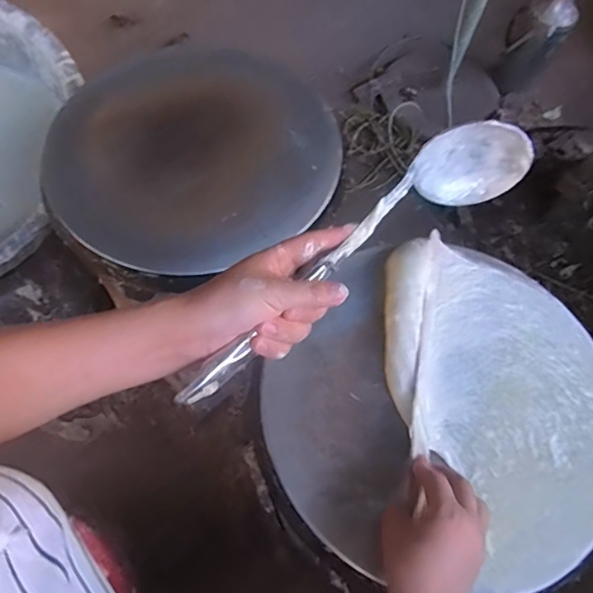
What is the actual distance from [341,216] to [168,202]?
1.11 meters

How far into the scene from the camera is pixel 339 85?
1855mm

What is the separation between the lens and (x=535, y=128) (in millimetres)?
1754

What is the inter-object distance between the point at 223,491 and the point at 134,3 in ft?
5.82

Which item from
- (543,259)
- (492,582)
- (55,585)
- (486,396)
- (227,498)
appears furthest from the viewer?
(543,259)

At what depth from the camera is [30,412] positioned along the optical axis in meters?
0.35

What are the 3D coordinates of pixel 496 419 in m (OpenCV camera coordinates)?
(0.202, 0.125, 0.526)

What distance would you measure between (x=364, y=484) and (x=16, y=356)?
32.3 centimetres

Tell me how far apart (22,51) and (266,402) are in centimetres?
78.2

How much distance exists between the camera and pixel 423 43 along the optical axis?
6.207ft

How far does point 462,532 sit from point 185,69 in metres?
0.62

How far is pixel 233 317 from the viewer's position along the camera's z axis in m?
0.35

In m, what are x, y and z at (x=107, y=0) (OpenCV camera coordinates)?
(-0.704, -1.104, 1.945)

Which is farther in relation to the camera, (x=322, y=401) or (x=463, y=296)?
(x=463, y=296)

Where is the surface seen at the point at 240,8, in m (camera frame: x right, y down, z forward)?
(-0.224, -1.156, 2.095)

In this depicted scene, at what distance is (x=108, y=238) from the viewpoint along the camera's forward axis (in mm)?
626

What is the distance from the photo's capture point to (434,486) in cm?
43.1

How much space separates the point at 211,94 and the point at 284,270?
39.0cm

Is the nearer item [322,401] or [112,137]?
[322,401]

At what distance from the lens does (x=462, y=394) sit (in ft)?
1.75

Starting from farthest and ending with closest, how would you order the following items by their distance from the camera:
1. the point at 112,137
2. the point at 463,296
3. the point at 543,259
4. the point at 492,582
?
the point at 543,259, the point at 112,137, the point at 463,296, the point at 492,582

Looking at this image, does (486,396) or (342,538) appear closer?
(342,538)

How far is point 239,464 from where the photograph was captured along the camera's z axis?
128.4 cm
